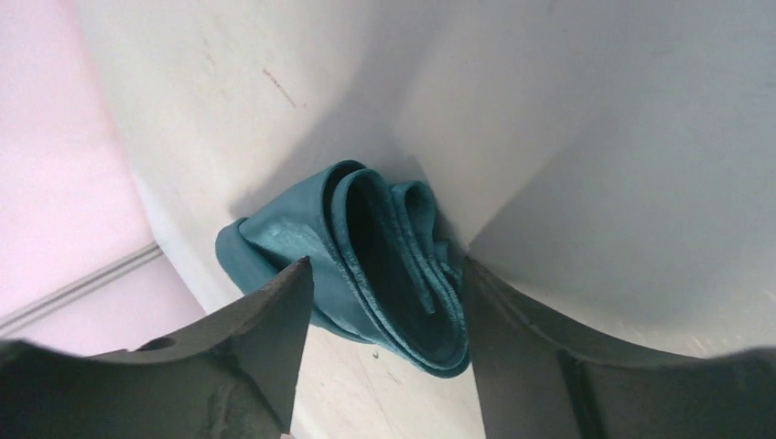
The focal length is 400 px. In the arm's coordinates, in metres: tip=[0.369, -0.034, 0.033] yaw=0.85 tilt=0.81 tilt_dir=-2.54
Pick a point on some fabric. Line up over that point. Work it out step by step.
Fabric: pixel (349, 219)
Spot straight below the gripper: (387, 264)
Error right in the picture ≈ -0.021 m
Error up in the picture ≈ 0.008 m
Picture right, in the arm's axes = (cos(yaw), sin(yaw)) = (cos(0.85), sin(0.85)) = (0.660, 0.751)
Picture up, in the arm's axes = (-sin(yaw), cos(yaw)) = (-0.751, 0.660)
Move = error right × picture right + error up × picture up = -0.021 × (0.660, 0.751) + 0.008 × (-0.751, 0.660) = (-0.020, -0.010) m
New position = tip + move = (0.369, -0.034) + (-0.020, -0.010) = (0.349, -0.044) m
Length of the move = √((-0.020)² + (-0.010)²) = 0.022 m
Lined up to begin with (within 0.02 m)? 0.022 ≥ 0.02, so no
